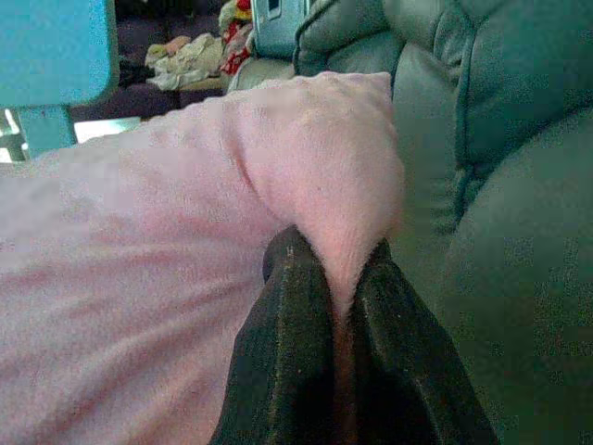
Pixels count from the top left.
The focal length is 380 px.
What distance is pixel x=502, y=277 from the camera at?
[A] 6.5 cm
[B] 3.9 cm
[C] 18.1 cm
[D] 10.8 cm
C

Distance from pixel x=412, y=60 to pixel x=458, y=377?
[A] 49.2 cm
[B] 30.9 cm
B

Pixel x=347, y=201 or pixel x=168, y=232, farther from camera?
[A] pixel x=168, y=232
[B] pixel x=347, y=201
A

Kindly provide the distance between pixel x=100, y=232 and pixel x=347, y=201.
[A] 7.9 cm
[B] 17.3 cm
A

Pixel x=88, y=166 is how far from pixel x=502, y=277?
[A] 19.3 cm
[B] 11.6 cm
A

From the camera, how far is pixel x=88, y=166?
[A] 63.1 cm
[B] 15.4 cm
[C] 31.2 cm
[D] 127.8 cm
B

